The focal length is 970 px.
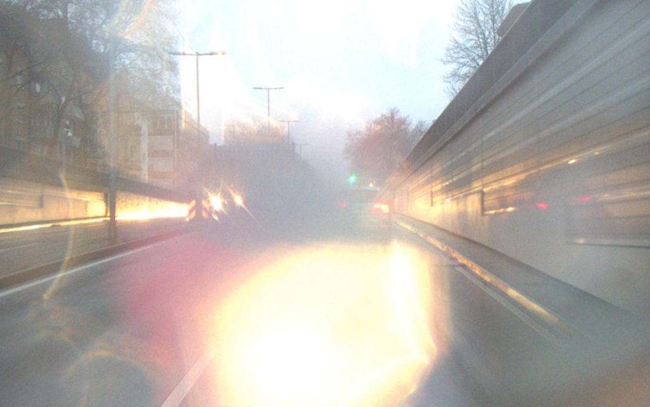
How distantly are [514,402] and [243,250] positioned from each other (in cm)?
4202

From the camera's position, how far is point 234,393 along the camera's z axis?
6972mm

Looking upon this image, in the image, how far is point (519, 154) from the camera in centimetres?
1698

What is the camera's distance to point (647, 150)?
9534 mm

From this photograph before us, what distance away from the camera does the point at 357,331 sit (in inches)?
954

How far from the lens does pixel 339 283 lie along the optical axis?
2435 centimetres

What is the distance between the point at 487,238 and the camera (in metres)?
20.3

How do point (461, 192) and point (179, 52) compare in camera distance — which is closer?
point (461, 192)

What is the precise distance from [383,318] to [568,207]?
11.8 meters

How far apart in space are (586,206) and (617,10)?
2589 millimetres

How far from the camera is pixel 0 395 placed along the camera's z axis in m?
6.93

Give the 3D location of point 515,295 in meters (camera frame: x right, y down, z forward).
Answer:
(2.53, 1.17, 12.79)

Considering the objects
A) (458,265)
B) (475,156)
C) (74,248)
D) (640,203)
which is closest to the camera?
(640,203)

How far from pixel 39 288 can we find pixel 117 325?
4.03 metres

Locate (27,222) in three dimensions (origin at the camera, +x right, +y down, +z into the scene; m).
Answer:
(-12.87, 0.79, 42.63)

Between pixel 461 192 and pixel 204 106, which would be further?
pixel 204 106

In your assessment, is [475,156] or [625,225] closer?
[625,225]

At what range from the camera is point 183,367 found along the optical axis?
8.06 meters

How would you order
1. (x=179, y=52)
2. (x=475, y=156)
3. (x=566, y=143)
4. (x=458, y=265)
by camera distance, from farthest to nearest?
(x=179, y=52) → (x=475, y=156) → (x=458, y=265) → (x=566, y=143)

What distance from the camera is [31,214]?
43023 millimetres

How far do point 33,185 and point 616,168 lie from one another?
36747mm

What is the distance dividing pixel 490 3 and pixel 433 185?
127ft

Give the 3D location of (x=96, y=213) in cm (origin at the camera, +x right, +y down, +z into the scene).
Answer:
(-1270, 54, 5471)
